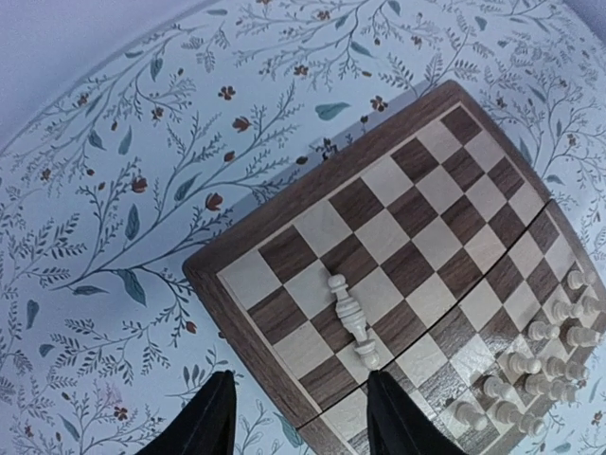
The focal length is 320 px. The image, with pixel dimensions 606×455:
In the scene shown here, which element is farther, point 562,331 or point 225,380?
point 562,331

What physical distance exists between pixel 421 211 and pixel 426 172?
3.3 centimetres

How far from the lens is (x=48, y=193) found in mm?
260

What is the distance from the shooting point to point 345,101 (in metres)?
0.279

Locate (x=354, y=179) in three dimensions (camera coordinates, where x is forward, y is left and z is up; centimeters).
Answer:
(23.4, -3.9, 3.2)

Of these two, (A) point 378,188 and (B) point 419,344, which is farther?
(A) point 378,188

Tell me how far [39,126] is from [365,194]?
1.210 feet

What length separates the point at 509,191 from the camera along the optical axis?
0.231 metres

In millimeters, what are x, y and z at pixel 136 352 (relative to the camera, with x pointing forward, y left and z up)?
(227, 134, -105)

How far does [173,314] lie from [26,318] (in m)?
0.172

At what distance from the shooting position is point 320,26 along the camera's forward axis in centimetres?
30.3

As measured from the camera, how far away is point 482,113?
0.818 ft

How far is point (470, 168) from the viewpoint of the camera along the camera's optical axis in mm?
236

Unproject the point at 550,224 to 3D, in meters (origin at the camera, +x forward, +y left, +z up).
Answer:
(0.224, -0.218, -0.001)

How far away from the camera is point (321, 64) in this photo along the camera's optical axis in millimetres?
289

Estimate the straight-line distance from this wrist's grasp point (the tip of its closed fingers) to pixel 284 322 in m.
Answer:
0.118

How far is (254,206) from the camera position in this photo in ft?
0.837

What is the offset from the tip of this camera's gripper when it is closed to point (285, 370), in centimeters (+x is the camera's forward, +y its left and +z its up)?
(10.8, 1.1, -4.7)

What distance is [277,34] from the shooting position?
0.985 feet

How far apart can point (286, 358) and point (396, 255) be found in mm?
104

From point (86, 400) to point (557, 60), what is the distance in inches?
26.30

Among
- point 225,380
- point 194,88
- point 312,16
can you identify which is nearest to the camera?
point 225,380

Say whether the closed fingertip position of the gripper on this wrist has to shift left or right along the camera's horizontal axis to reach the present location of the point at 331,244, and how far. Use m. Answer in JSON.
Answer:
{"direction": "right", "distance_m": 0.021}

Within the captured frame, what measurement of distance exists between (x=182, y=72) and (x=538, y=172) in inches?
14.80

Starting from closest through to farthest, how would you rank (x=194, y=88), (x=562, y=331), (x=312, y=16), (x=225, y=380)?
(x=225, y=380) → (x=562, y=331) → (x=194, y=88) → (x=312, y=16)

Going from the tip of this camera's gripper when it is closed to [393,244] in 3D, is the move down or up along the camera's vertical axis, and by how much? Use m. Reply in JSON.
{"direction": "up", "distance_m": 0.037}

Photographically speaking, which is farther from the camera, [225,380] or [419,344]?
[419,344]
